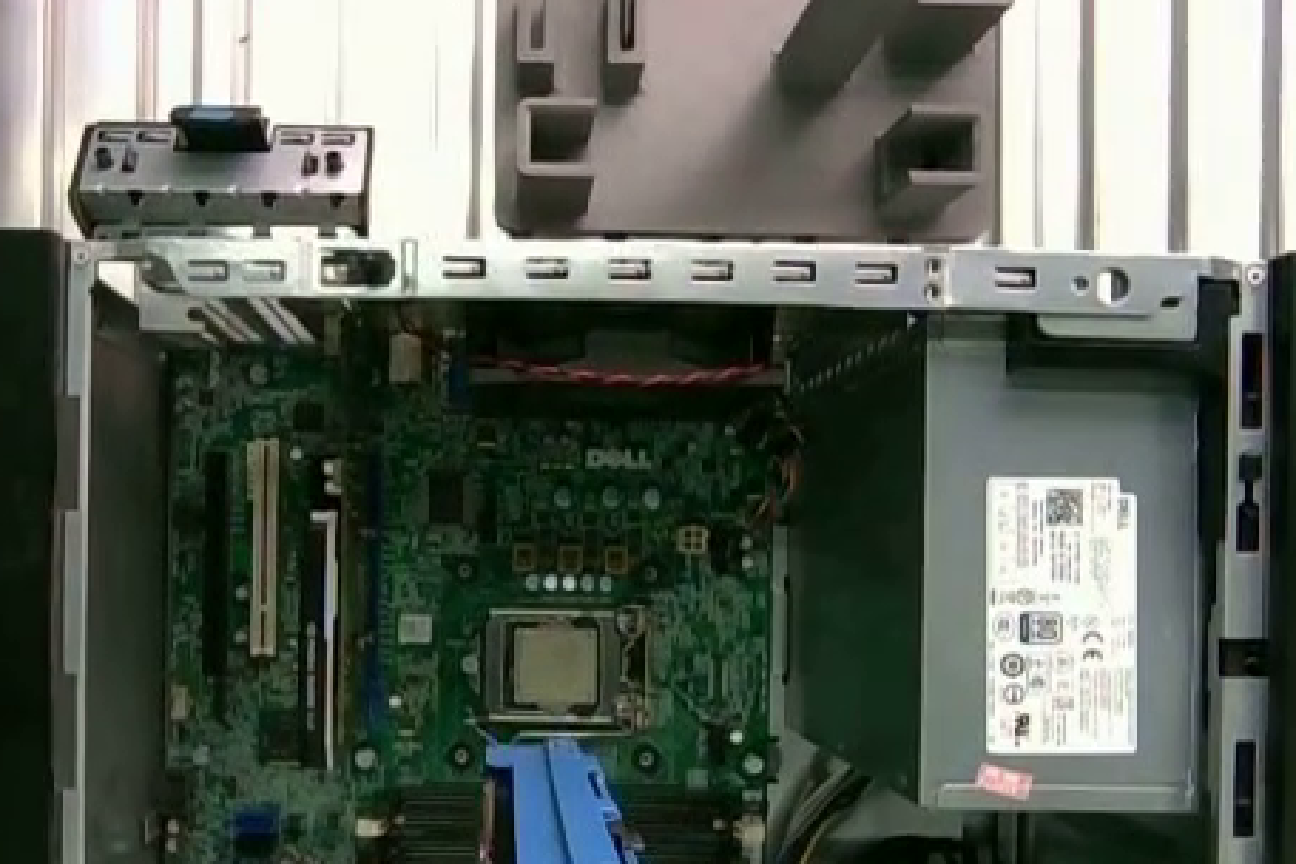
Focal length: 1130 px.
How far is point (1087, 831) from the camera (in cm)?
41.0
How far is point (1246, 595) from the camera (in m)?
0.304
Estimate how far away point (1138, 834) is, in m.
0.342
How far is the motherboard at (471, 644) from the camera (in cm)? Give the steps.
Actual span ≈ 24.1 cm
Endpoints: (173, 639), (769, 649)
Span in pixels = sqrt((769 - 173)^2 + (649 - 639)^2) = 596 px
Distance from the camera = focal length * actual span / span in pixels = 1130 * 24.1 / 596 = 45.7 cm
